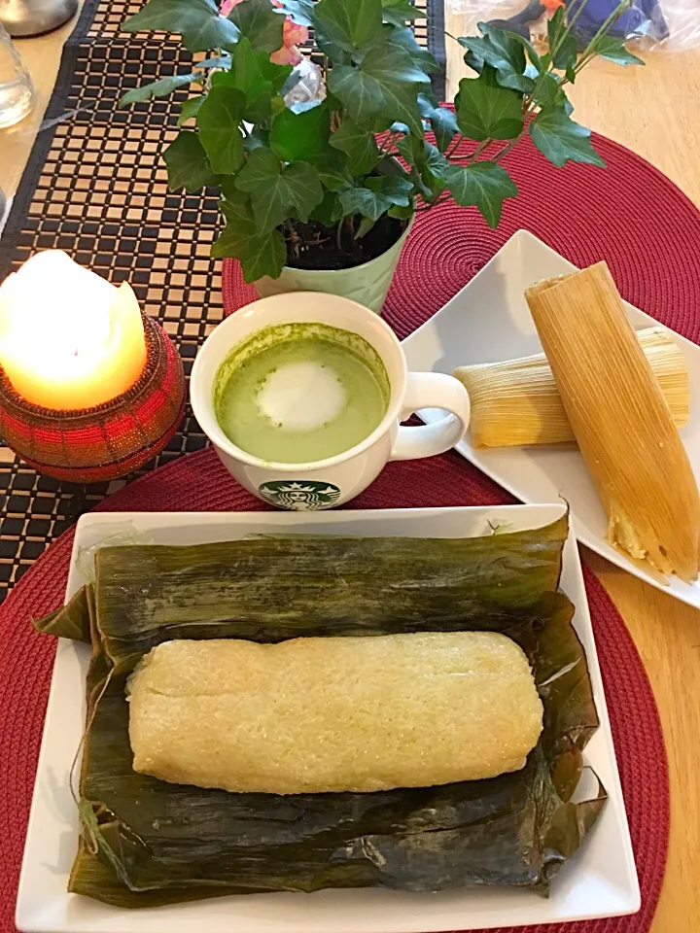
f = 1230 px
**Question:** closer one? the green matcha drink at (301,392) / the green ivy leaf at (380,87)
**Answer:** The green ivy leaf

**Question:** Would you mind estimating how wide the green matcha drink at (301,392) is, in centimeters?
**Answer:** 8.5 centimeters

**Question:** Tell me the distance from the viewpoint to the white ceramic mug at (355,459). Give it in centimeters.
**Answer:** 55.1 centimeters

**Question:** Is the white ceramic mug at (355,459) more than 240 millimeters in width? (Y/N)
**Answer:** N

